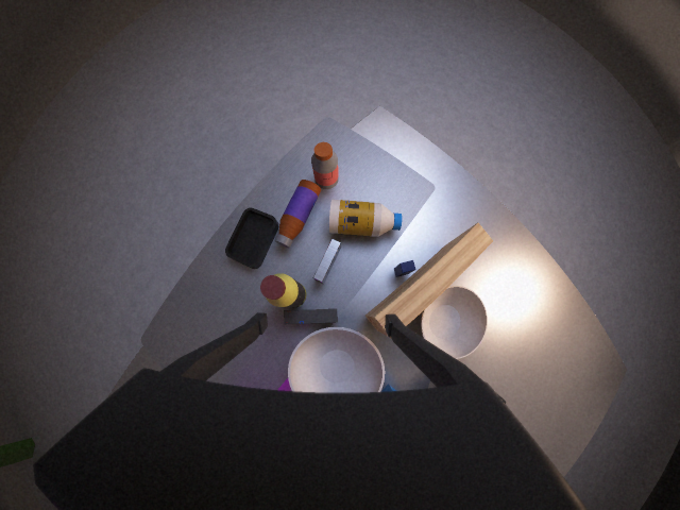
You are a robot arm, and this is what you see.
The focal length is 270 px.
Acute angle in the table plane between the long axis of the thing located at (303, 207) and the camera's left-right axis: 67°
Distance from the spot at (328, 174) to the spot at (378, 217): 12 cm
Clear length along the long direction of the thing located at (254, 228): 9 cm
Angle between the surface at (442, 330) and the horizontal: 0°
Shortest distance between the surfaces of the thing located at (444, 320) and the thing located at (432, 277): 1 cm
